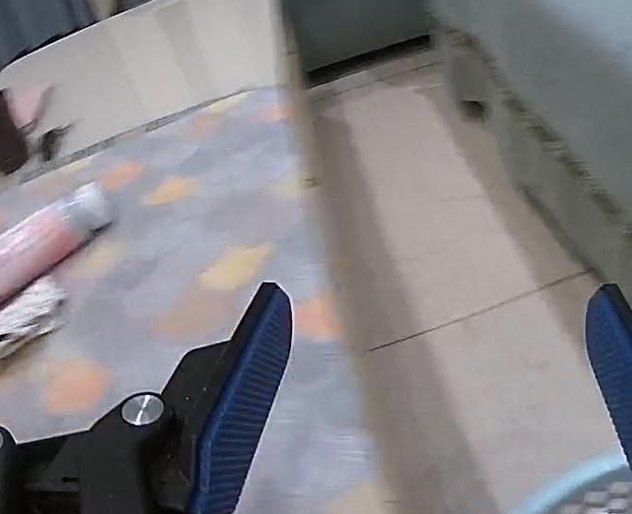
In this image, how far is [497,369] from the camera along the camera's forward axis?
72.5 cm

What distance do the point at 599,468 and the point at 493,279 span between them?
0.497m

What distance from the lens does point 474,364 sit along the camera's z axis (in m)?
0.742

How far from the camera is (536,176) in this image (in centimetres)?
80.5

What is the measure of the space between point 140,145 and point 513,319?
1.747 feet

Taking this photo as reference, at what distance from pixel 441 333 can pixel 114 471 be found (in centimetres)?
75.3

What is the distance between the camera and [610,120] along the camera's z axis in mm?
493

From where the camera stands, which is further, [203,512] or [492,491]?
[492,491]

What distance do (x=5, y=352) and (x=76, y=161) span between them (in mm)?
301

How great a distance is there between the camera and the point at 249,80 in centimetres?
64.8

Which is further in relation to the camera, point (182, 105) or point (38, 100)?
point (38, 100)

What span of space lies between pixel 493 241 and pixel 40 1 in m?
2.198

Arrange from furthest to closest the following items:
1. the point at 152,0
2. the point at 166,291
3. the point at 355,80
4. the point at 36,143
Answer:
the point at 355,80, the point at 152,0, the point at 36,143, the point at 166,291

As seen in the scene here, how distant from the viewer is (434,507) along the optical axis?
0.626m

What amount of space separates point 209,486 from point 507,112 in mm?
861

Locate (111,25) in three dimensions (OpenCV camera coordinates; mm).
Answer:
(-451, -458, 1099)

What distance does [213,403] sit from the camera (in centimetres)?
9.2

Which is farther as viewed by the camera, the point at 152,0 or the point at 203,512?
the point at 152,0

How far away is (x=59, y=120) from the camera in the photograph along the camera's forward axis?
0.771 metres

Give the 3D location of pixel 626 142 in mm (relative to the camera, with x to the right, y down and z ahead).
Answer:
(289, -102, 476)

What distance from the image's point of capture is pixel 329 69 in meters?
1.506

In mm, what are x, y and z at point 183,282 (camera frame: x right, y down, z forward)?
(-98, 20, 419)

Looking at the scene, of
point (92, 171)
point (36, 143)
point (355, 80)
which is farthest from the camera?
point (355, 80)
